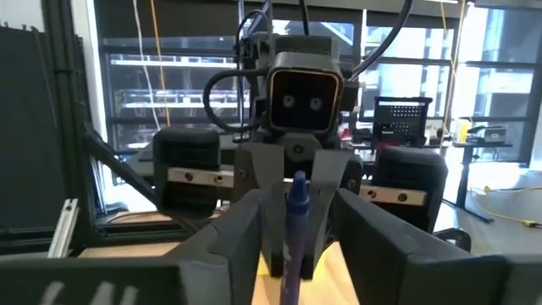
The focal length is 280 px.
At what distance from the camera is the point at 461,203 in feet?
10.101

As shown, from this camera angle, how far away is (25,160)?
2.385 meters

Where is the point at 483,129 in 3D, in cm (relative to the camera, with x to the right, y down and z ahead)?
(202.8, -23.4, 265.0)

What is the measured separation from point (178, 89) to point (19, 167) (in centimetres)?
166.5

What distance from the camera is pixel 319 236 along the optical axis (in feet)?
0.465

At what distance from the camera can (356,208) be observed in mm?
85

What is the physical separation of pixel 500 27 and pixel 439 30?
39.83 inches

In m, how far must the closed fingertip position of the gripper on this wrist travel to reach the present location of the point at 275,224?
0.037

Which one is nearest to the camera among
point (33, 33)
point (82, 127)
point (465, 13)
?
point (82, 127)

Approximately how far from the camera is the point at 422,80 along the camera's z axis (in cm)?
382.0

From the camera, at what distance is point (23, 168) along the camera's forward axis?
2357mm

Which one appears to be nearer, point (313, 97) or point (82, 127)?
point (313, 97)

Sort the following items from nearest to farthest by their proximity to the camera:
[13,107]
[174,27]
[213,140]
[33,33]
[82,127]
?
[213,140], [82,127], [13,107], [33,33], [174,27]

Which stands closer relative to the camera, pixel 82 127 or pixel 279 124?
pixel 279 124

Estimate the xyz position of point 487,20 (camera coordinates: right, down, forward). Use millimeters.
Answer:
(3012, -1890, 3872)

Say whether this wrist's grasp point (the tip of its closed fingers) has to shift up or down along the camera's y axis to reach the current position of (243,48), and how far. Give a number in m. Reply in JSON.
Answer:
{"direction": "up", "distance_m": 0.204}

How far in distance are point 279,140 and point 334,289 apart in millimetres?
352

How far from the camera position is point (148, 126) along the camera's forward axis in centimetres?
334.9

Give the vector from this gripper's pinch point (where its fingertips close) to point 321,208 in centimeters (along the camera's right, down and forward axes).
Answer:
(1.4, 1.2, 4.1)

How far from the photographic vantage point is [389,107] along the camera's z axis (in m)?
2.288

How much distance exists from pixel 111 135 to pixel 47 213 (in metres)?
1.114

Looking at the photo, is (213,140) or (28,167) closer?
(213,140)

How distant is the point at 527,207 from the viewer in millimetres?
3045

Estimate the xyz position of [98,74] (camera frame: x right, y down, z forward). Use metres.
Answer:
(-2.069, -0.911, 3.162)

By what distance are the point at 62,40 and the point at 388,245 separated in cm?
62.8

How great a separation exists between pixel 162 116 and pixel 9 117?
1.362 m

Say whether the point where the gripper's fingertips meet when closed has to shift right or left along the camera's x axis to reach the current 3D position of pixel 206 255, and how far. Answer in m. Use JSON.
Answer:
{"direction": "left", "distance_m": 0.025}
